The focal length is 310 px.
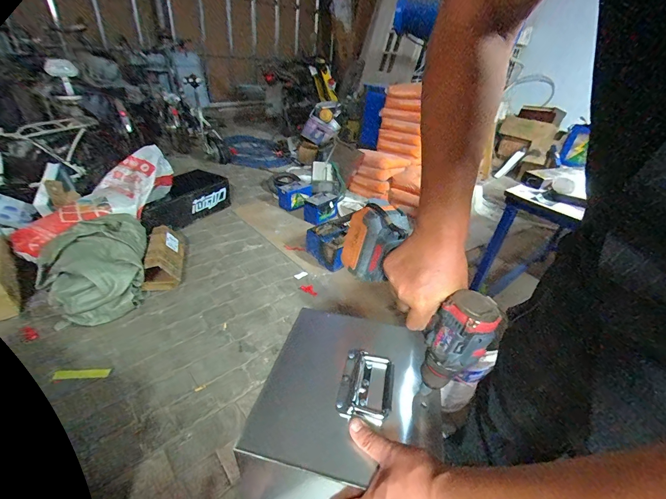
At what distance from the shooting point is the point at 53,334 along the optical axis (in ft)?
4.121

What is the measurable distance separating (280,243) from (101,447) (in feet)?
4.207

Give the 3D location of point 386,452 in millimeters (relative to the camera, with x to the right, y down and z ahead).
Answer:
(60, 229, 344)

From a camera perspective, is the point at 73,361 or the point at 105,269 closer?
the point at 73,361

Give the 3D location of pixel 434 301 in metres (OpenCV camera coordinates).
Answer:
(0.121, 0.062, 0.365)

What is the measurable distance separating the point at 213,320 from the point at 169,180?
1099 mm

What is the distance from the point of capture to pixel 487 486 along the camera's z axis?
0.248m

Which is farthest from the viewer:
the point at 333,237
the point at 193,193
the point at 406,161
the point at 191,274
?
the point at 406,161

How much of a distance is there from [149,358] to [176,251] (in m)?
0.667

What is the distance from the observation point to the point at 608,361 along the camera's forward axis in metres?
0.324

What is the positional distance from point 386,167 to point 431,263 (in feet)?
7.453

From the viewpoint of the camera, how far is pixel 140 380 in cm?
112.9

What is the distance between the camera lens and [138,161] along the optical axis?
1.880 meters

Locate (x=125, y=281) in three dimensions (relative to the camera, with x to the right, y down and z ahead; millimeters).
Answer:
(-930, 142, 1373)

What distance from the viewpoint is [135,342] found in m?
1.275

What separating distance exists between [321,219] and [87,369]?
1.463m

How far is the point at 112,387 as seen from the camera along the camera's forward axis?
1.096m

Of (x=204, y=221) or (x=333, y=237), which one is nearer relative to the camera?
(x=333, y=237)

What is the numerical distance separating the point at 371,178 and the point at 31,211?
94.29 inches

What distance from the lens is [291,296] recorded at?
155.9cm

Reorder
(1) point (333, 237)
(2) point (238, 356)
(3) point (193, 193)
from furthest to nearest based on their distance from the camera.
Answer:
1. (3) point (193, 193)
2. (1) point (333, 237)
3. (2) point (238, 356)

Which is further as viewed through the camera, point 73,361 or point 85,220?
point 85,220

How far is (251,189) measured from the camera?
108.37 inches
